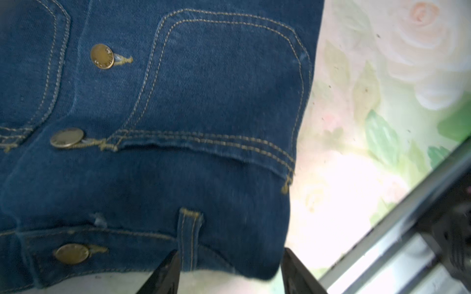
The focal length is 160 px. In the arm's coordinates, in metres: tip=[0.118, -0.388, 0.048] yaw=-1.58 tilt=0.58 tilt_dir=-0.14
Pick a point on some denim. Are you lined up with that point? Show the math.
Denim: at (175, 175)
Going straight down, the gripper lands at: (228, 226)
Offset right in the image ≈ -0.035 m
Offset up in the image ≈ 0.038 m
Image right, in the arm's axes = (cos(yaw), sin(yaw)) = (cos(-1.58), sin(-1.58)) = (-0.009, -1.000)
Image up, in the arm's axes = (-sin(yaw), cos(yaw)) = (1.000, -0.009)
Move = offset right × image right + offset up × image up = -0.035 × (-0.009, -1.000) + 0.038 × (1.000, -0.009) = (0.038, 0.035) m
Target = tip + move = (0.118, -0.388) + (0.038, 0.035) = (0.156, -0.353) m
Length of the move = √(0.038² + 0.035²) = 0.052 m
Lined up (within 0.02 m)? 0.052 ≥ 0.02, so no
